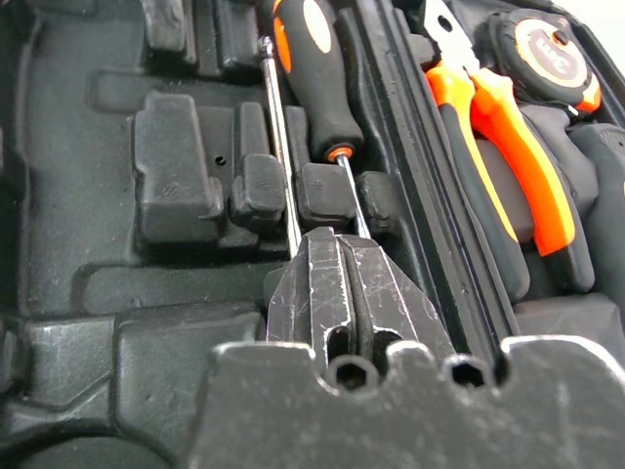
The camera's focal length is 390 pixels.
How far away does the thin steel shafts @ (x=281, y=147) sit from the point where this was shot?
=> About 13.1 cm.
Tell me whether point (x=255, y=148) is closer to the camera than point (x=94, y=387). Yes or no?
=> No.
Check whether the distance from the camera to point (x=344, y=124) is below 30 cm. Yes or no?
=> Yes.
